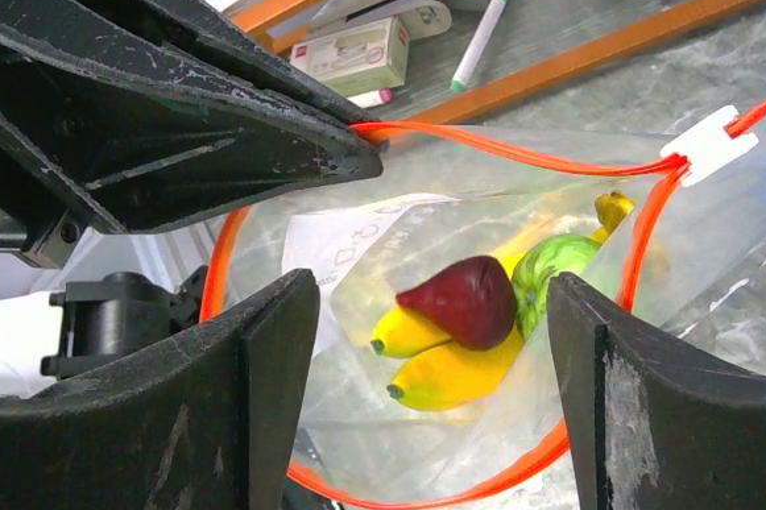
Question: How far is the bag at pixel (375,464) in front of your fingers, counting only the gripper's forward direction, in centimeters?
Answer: 4.7

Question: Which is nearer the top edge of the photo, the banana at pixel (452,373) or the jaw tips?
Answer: The jaw tips

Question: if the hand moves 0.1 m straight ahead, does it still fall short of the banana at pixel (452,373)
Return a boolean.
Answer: False

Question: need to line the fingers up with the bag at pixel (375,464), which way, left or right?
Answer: left

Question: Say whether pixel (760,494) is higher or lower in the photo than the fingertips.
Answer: Lower

